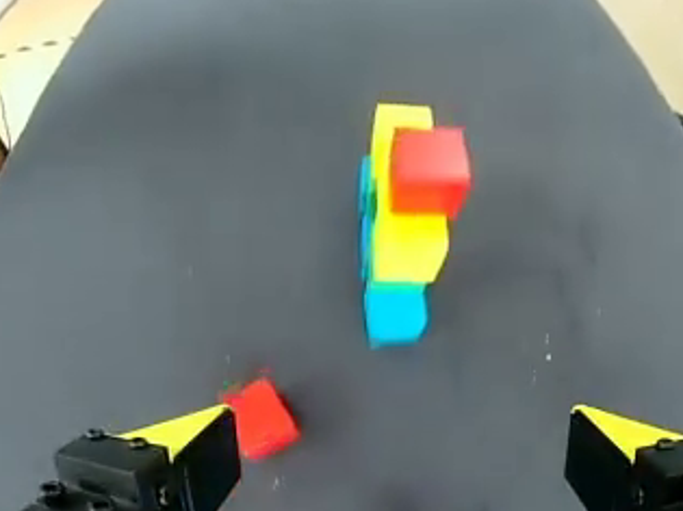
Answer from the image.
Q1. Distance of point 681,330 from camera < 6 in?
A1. no

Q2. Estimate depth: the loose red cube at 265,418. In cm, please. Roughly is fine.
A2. 22 cm

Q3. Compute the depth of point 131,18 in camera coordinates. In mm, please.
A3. 453 mm

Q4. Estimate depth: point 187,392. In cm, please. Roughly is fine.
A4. 25 cm

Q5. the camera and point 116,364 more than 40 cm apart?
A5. no

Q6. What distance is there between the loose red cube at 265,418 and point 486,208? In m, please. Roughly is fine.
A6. 0.21 m

